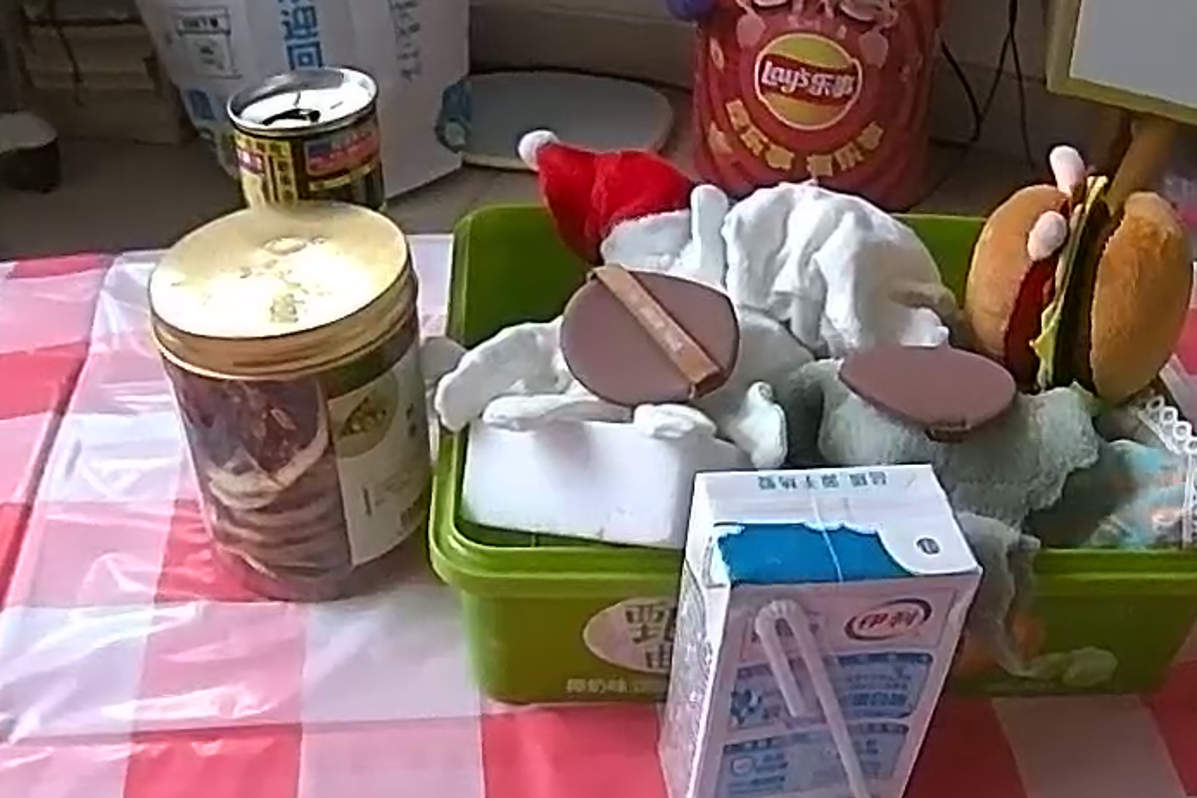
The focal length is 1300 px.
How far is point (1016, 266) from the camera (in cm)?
37.0
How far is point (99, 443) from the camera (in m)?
0.498
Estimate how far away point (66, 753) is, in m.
0.389
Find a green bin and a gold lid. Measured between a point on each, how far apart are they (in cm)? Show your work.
Green bin: at (563, 619), depth ≈ 36.2 cm
Gold lid: at (304, 284), depth ≈ 37.7 cm
Offset in the image plane ≈ 12.4 cm
Depth offset = 37.7 − 36.2 = 1.5 cm
Total distance = √(offset in the image plane² + depth offset²) = √(12.4² + 1.5²) = 12.5 cm
